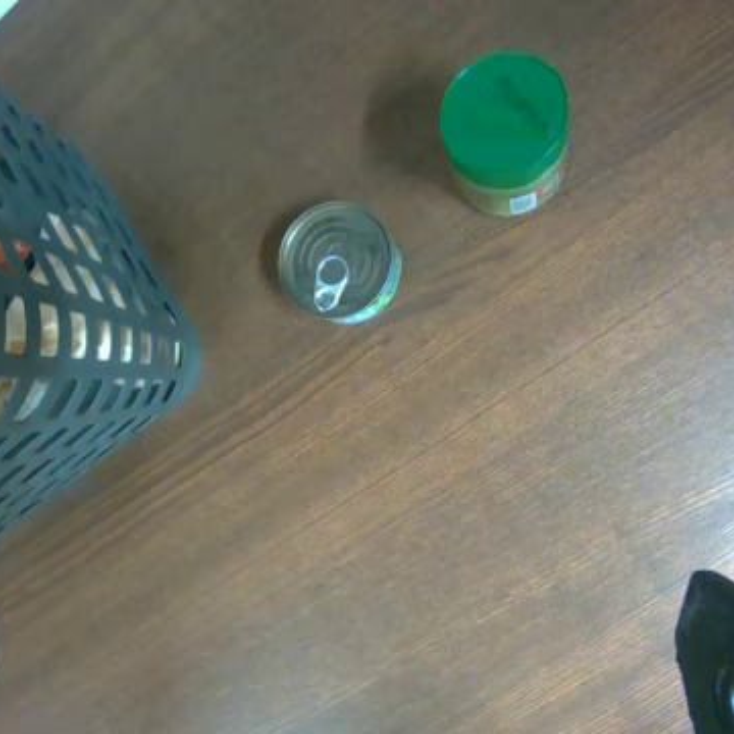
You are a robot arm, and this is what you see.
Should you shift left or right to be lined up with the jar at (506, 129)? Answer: Right.
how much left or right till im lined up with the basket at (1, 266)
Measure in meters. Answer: Left by 0.141 meters.
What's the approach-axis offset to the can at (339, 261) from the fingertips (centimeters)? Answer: 33.8 centimeters.
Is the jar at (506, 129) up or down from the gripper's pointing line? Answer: Up.
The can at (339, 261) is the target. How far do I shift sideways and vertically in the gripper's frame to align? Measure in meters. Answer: Left by 0.003 meters, down by 0.044 meters.
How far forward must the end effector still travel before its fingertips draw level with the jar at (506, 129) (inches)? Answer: 11.5 inches.
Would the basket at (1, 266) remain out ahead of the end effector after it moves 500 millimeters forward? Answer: No.
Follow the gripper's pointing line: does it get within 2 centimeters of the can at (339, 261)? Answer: No.
